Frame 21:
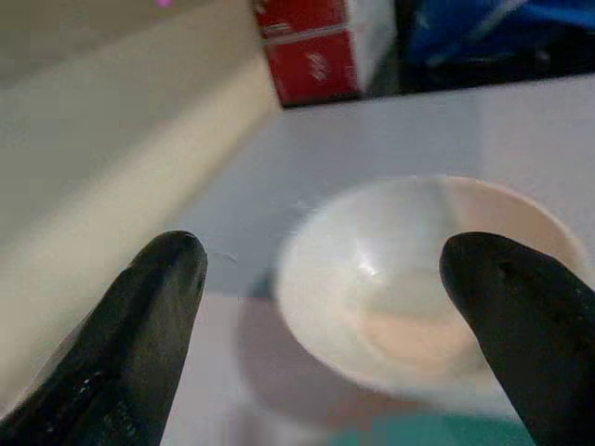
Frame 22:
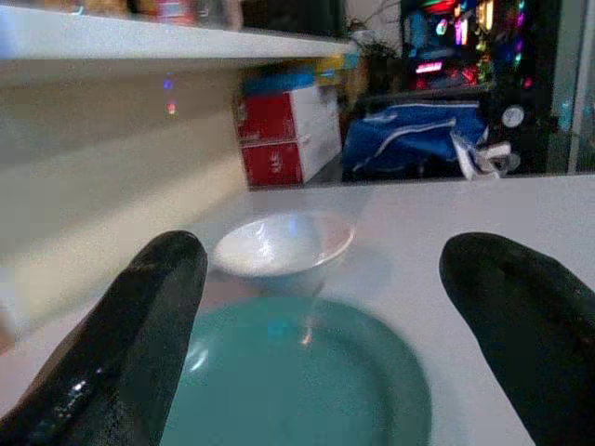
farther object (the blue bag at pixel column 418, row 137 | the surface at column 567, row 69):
the surface at column 567, row 69
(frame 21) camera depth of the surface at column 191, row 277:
8.8 cm
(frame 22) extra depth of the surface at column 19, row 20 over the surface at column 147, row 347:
21.6 cm
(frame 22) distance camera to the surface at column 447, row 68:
109.4 cm
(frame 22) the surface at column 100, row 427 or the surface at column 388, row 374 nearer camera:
the surface at column 100, row 427
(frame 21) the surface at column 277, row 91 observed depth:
66.9 cm
